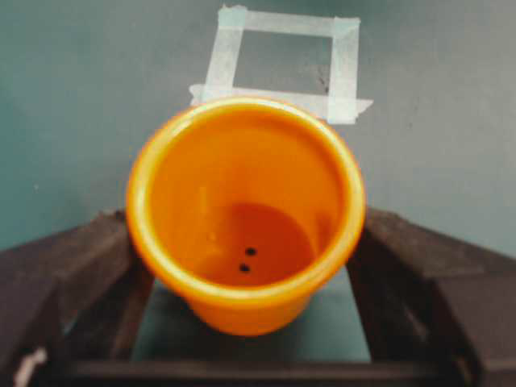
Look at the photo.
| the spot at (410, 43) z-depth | 9.1 in |
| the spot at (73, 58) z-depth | 8.9 in |
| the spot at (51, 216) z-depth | 7.2 in |
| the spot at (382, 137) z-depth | 7.9 in |
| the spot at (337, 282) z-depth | 6.6 in |
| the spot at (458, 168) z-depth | 7.6 in |
